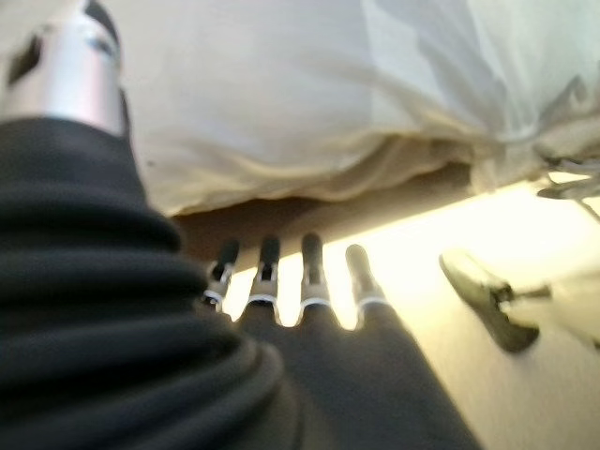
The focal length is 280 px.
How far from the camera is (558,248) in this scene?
491 millimetres

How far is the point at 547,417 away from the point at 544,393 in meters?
0.03

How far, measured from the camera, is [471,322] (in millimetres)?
420

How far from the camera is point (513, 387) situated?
0.38 m

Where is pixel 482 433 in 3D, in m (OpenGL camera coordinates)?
(0.254, -0.253, -0.339)

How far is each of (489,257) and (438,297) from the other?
0.452 feet

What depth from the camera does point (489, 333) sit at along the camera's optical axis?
0.41 m

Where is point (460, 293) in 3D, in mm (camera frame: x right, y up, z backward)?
(292, -104, -441)

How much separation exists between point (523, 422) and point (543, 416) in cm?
3.4

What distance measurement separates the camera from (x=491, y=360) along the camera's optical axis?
1.286 feet

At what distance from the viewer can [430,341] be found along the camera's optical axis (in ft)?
1.31

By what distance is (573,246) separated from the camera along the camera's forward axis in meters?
0.49

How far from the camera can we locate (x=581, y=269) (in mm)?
467

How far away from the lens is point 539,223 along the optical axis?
52.0 cm

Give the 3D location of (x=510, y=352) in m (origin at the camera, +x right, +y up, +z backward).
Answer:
(0.338, -0.179, -0.400)

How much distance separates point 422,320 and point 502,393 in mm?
128
